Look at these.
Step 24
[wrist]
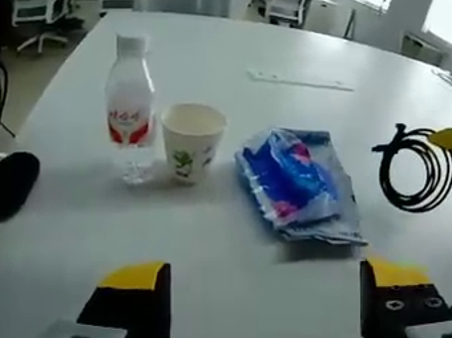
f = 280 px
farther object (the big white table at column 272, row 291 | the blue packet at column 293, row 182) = blue packet
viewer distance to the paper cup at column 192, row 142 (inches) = 11.4
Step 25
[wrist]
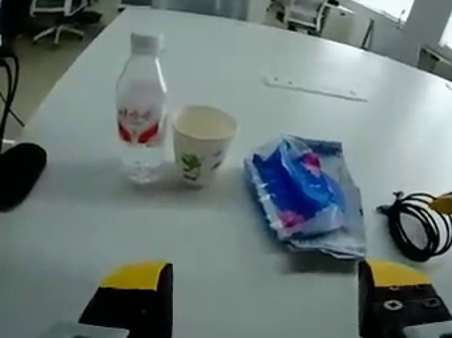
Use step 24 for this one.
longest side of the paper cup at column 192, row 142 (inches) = 3.5
